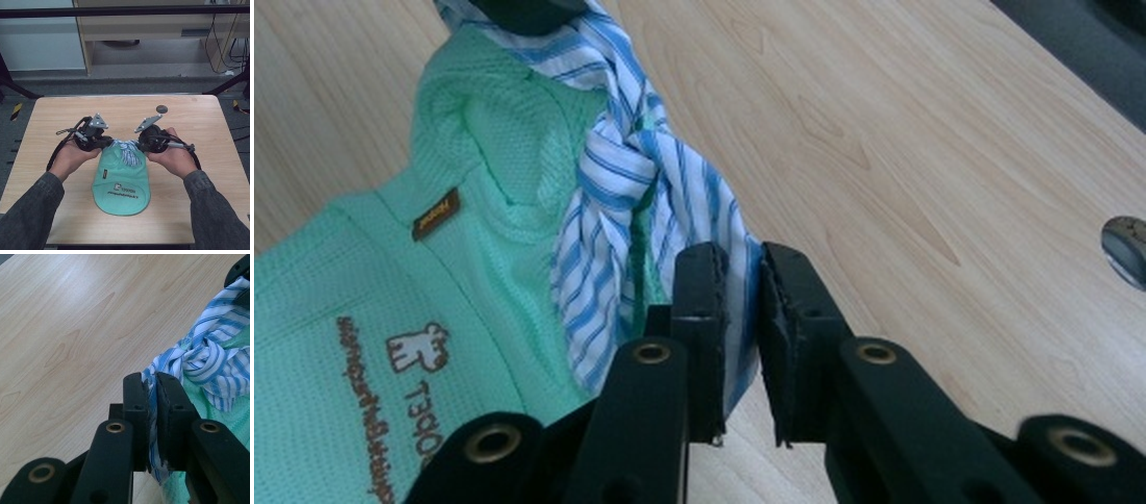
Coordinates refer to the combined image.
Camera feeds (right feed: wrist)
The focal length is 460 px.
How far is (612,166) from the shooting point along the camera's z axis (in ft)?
0.314

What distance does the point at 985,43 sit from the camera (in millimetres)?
314

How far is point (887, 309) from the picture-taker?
0.750ft

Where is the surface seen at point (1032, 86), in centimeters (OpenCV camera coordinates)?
(22.3, -11.0, 30.3)

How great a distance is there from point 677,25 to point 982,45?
0.211 meters

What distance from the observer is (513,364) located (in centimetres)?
19.5

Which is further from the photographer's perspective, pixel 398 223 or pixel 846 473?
pixel 398 223

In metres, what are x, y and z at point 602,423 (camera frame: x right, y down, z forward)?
(-0.012, 0.021, 0.055)

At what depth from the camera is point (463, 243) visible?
20.6 centimetres

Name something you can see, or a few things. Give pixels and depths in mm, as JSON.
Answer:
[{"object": "disc", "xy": [1127, 246], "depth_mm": 263}]

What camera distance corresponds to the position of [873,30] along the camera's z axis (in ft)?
1.002

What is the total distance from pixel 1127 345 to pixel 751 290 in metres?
0.263

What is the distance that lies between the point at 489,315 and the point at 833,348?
17.1 cm

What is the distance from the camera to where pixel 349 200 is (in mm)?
215

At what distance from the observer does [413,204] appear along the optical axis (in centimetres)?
21.4

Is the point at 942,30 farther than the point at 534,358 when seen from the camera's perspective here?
Yes

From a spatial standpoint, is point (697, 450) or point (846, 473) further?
point (697, 450)

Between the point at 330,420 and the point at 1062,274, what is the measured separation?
1.172 ft
